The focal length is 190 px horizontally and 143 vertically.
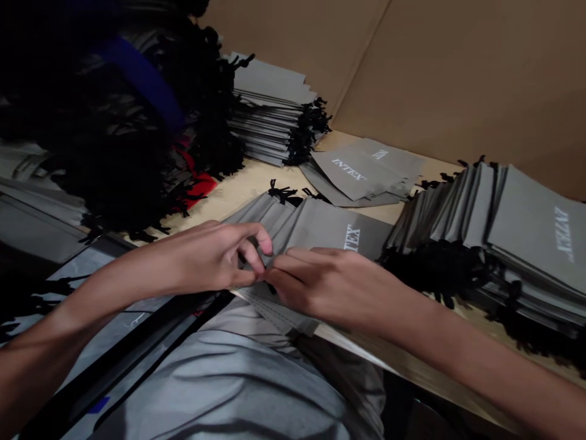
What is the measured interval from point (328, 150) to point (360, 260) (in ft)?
1.323

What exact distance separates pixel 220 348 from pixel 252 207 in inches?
12.17

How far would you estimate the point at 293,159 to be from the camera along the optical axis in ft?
1.256

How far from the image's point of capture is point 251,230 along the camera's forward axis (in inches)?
7.60

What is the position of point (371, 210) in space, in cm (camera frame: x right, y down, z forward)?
(13.7, -2.3, 36.3)

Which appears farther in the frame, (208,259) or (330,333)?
(330,333)

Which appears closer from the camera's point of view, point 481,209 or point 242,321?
point 481,209

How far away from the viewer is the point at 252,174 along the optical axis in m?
0.373

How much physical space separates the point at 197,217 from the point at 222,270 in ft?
0.517

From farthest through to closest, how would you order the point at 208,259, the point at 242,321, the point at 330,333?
the point at 242,321 → the point at 330,333 → the point at 208,259

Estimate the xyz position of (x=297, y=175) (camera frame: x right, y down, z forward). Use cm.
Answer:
(0.7, -12.2, 39.7)

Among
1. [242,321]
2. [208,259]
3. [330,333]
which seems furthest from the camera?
[242,321]

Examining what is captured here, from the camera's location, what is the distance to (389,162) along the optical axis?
47.5 cm

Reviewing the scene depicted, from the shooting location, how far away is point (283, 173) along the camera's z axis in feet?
1.300

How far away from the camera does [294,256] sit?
7.58 inches

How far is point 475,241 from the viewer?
0.200 metres

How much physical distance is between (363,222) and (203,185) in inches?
11.15

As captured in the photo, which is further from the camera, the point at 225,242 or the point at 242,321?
the point at 242,321

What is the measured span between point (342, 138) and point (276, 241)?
446mm

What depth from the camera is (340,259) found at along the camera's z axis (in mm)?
177

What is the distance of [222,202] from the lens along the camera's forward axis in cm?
31.1

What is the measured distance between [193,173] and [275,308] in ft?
0.885

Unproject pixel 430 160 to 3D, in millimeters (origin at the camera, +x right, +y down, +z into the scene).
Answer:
(338, -196, 523)
